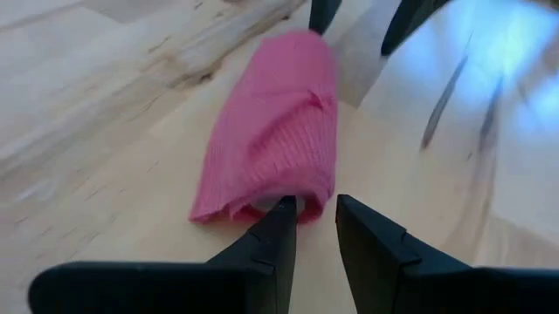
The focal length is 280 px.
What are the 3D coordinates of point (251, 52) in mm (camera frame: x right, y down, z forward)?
(-23, -79, 206)

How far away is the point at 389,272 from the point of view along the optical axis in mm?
59

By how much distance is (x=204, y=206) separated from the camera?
4.41 inches

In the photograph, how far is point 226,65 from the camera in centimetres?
19.3

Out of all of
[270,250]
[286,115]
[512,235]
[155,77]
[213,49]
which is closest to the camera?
[270,250]

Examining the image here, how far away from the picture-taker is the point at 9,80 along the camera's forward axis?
0.160 meters

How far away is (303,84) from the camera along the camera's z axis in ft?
0.406

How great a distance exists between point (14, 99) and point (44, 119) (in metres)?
0.024

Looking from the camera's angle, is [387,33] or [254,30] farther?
[254,30]

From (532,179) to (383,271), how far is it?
16.3 cm

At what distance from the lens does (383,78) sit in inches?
8.18

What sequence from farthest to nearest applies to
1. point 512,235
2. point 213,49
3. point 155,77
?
point 213,49
point 155,77
point 512,235

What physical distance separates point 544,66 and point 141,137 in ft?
1.099

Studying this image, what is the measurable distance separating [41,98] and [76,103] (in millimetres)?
19

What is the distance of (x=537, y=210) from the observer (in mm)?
151

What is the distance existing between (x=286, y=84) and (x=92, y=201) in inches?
3.93

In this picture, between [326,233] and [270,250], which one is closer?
[270,250]

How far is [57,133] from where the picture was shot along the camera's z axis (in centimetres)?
14.2

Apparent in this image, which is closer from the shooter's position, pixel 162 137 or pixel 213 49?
pixel 162 137

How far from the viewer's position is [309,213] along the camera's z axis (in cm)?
11.6

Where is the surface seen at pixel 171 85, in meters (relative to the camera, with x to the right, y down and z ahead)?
(-0.068, -0.046, 0.174)

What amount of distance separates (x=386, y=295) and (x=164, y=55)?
19.4cm

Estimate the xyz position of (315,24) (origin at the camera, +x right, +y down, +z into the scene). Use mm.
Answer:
(20, -80, 165)
